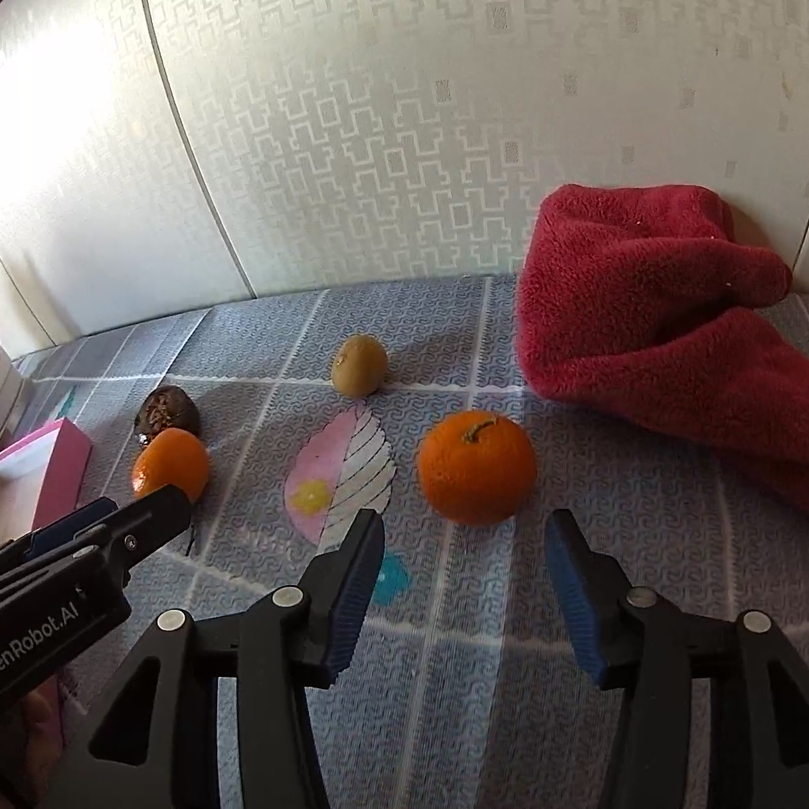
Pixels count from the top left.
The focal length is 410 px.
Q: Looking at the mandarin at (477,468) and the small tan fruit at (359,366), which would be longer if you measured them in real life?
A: The mandarin.
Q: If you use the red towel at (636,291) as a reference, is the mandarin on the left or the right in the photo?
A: Left.
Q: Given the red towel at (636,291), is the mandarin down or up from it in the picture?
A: Down.
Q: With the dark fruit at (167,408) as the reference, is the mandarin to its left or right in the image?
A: Right.
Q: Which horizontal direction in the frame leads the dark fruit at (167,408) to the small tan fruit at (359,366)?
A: Right.
